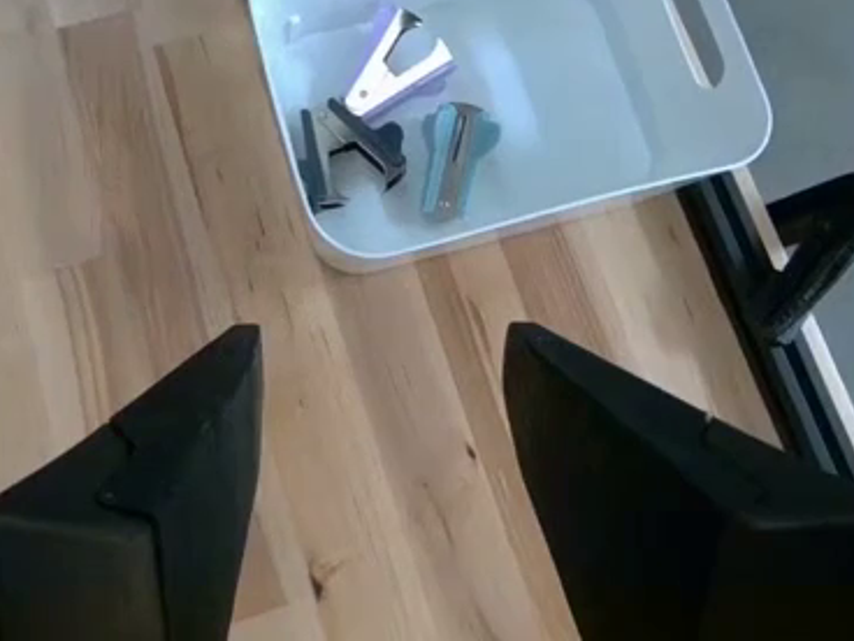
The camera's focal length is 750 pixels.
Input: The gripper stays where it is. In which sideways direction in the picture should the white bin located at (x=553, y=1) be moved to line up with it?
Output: Left.
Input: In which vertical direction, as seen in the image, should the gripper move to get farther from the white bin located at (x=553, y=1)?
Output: Down.
